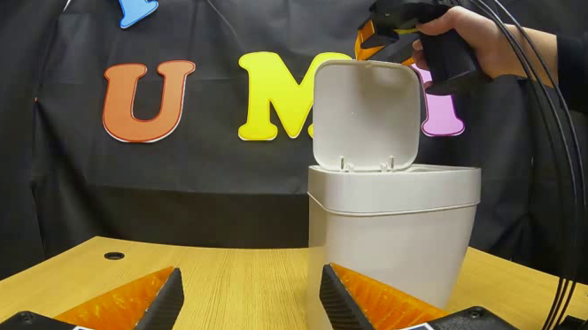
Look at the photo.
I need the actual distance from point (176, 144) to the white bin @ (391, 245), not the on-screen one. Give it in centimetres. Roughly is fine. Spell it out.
sixty-five centimetres
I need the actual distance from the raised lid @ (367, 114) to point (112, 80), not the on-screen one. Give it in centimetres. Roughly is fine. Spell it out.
seventy-five centimetres
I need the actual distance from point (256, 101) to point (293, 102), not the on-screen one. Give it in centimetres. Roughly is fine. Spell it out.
eleven centimetres
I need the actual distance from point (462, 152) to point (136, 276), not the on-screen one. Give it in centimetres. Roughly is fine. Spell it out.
ninety-six centimetres
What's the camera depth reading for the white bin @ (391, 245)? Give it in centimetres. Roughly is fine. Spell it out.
twenty-five centimetres
